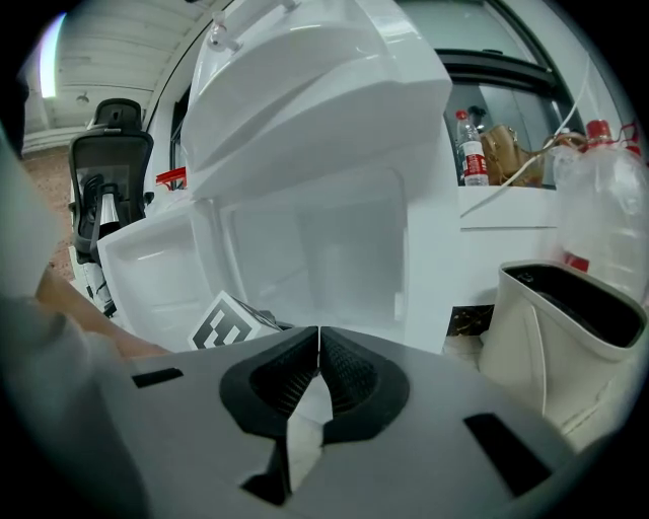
[request] Please report the distance between the lens and point (x=289, y=232). Answer in m.
[reply] 0.315
[request] I'm checking: point (x=422, y=315) further than 0.05 m from the camera? Reply YES or NO.
[reply] YES
[request] distance from point (x=441, y=322) to point (x=198, y=297) in m?
[reply] 0.370
[request] Say the depth of point (x=195, y=168). Answer in m.
[reply] 0.139
[request] Roughly how far is point (x=289, y=232) from point (x=202, y=186) in the actual scene in m?
[reply] 0.188
[request] depth from camera for point (x=408, y=181)
Answer in m.
[reply] 0.096
